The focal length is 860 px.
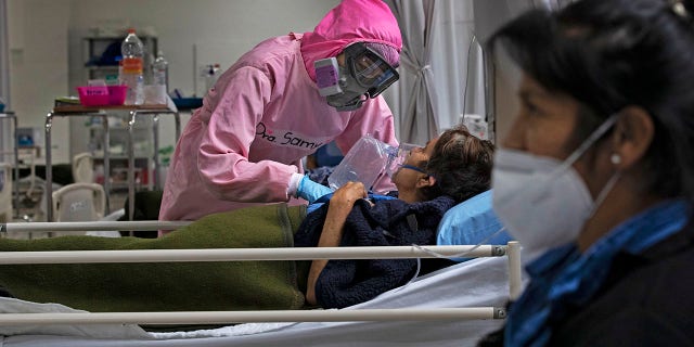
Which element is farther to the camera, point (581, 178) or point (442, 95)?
point (442, 95)

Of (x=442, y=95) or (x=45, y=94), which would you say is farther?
(x=45, y=94)

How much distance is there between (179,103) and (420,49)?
1798mm

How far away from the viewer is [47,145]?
4.27 metres

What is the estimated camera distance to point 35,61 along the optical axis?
10.2 meters

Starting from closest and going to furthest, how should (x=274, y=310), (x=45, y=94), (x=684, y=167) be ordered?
(x=684, y=167) < (x=274, y=310) < (x=45, y=94)

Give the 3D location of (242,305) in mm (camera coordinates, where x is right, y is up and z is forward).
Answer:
(-271, -342, 2225)

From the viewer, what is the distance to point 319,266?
2.27 m

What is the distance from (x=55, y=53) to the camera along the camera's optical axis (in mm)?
10133

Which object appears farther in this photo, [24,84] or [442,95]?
[24,84]

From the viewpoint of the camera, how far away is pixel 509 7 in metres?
2.70

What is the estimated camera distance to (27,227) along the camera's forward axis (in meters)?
2.45

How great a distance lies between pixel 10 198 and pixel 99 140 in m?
4.22

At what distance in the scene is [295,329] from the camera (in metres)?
2.10

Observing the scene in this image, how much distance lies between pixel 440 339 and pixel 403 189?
711 millimetres

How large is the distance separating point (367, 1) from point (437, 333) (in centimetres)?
118

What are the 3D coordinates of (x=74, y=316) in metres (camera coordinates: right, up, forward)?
(-0.59, -0.31, 1.87)

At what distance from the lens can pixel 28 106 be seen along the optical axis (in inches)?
404

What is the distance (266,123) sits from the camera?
8.96 feet

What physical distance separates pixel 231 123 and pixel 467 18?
2123 mm

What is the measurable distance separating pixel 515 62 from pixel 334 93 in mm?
1774

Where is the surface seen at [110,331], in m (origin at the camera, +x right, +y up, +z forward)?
(-0.58, -0.38, 2.09)

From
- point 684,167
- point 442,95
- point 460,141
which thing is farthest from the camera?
point 442,95
